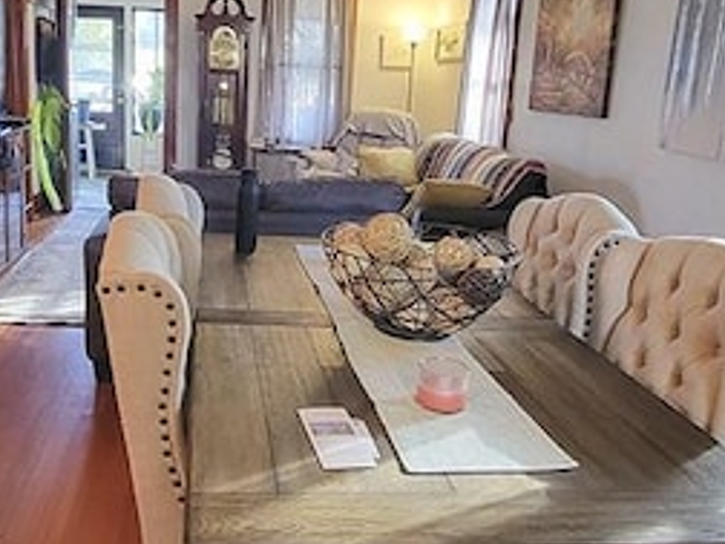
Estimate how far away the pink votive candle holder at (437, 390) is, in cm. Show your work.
Endpoints: (440, 360), (441, 415)
Physical span ≈ 10.6 cm
Span in the image = √((441 − 440)² + (415 − 360)²) = 55 px
Focal length ≈ 790 px
Depth = focal length × physical span / span in the image = 790 × 10.6 / 55 = 152.3 cm
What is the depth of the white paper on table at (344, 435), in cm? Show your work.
Endpoints: (298, 410), (377, 467)
Physical span ≈ 16.7 cm
Span in the image = √((377 − 298)² + (467 − 410)²) = 97 px
Depth = focal length × physical span / span in the image = 790 × 16.7 / 97 = 136.0 cm
